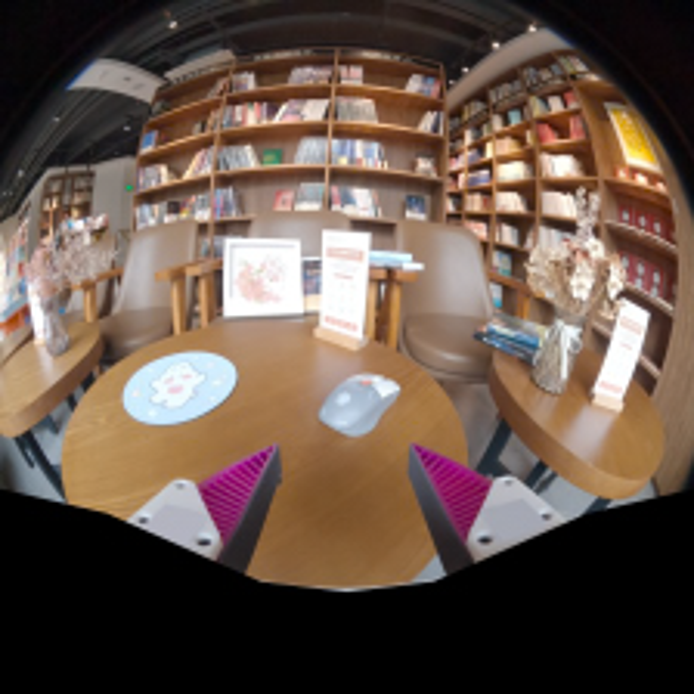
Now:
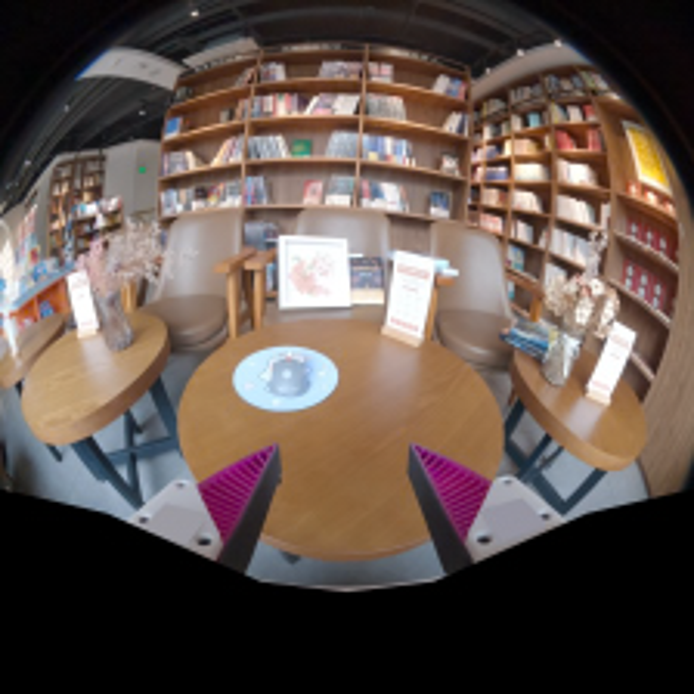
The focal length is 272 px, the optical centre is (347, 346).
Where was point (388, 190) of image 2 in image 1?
[360, 195]
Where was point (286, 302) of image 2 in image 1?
[231, 309]
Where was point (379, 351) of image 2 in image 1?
[305, 357]
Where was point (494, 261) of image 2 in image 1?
[472, 258]
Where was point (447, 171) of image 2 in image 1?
[423, 173]
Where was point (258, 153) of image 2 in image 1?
[227, 164]
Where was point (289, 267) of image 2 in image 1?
[235, 273]
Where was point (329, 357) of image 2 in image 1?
[234, 364]
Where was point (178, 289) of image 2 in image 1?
[136, 301]
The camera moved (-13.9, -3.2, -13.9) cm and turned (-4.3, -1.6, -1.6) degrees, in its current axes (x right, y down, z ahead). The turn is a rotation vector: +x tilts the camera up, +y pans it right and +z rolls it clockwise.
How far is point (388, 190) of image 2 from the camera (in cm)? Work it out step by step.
Match in image 1: (360, 195)
Lens distortion: too large to triangulate
Depth by eye ≈ 178.2 cm
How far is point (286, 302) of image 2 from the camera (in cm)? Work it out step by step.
Match in image 1: (231, 309)
Lens distortion: too large to triangulate
Depth by eye ≈ 100.4 cm
